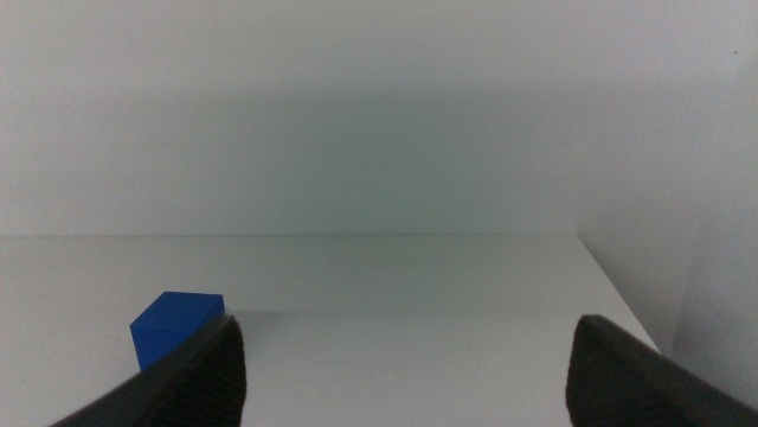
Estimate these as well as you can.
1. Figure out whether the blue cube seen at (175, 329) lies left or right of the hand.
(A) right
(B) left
B
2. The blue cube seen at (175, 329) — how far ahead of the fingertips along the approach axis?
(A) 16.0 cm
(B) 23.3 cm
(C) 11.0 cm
B
